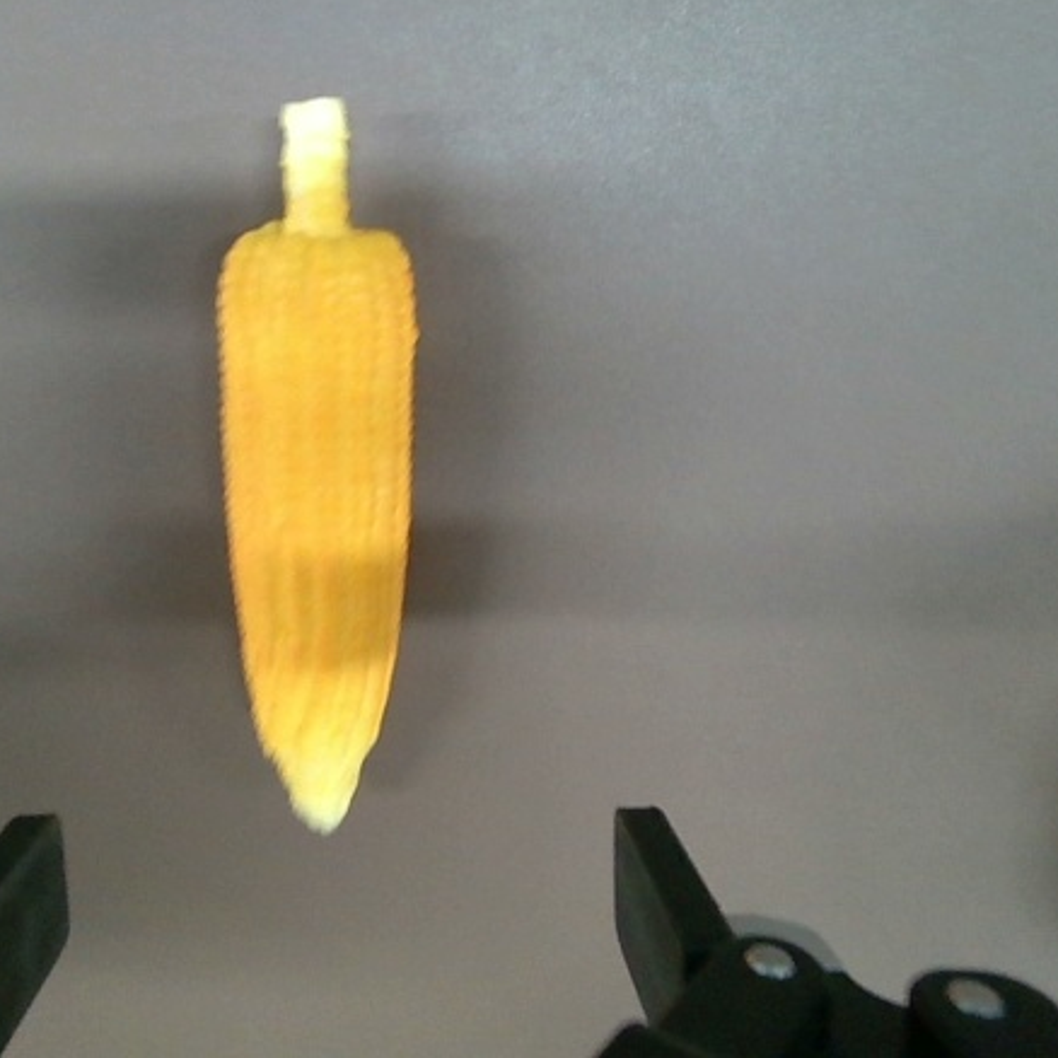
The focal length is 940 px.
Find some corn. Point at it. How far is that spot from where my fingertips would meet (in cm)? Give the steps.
Where the fingertips would meet: pixel (343, 822), depth ≈ 16.4 cm
Corn: pixel (315, 298), depth ≈ 21.4 cm
Ahead = object depth − fingertip depth = 21.4 − 16.4 = 5.0 cm
Right of the fingertips ≈ -1.0 cm
Down from the fingertips ≈ -10.2 cm
Total distance = √(ahead² + right² + down²) = √(5.0² + (-1.0)² + (-10.2)²) = 11.4 cm
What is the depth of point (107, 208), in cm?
25.0
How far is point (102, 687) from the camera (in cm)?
29.6
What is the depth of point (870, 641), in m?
0.280
